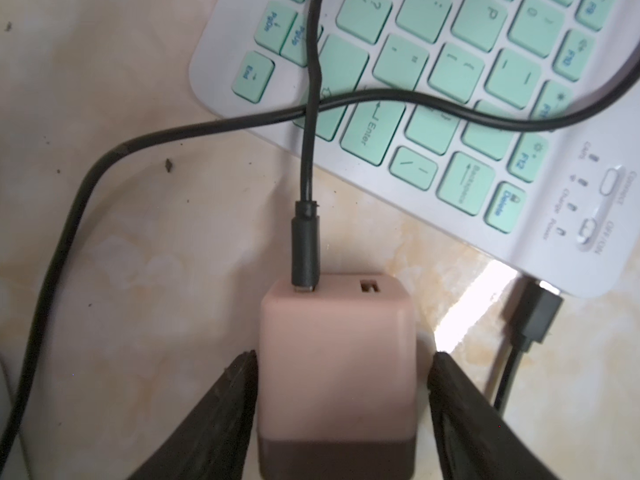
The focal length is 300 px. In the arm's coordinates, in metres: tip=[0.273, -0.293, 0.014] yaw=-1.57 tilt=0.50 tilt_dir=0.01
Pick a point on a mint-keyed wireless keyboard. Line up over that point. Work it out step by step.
Mint-keyed wireless keyboard: at (507, 32)
Going straight down, the gripper lands at: (338, 372)
Offset right in the image ≈ 0.055 m
Offset up in the image ≈ 0.103 m
Image right, in the arm's axes = (cos(yaw), sin(yaw)) = (cos(-1.57), sin(-1.57)) = (0.001, -1.000)
Image up, in the arm's axes = (-sin(yaw), cos(yaw)) = (1.000, 0.001)
Move = offset right × image right + offset up × image up = 0.055 × (0.001, -1.000) + 0.103 × (1.000, 0.001) = (0.103, -0.055) m
New position = tip + move = (0.273, -0.293) + (0.103, -0.055) = (0.376, -0.348) m
Length of the move = √(0.103² + (-0.055)²) = 0.117 m
Lined up to begin with (within 0.02 m)? 0.117 ≥ 0.02, so no
